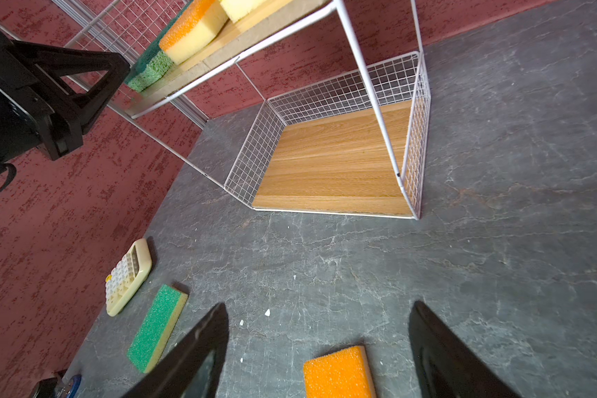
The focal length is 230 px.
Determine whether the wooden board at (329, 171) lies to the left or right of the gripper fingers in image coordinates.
right
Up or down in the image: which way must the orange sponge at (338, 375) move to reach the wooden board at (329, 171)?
up
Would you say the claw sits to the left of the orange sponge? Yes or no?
yes
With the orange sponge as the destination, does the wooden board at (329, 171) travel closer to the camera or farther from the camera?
closer
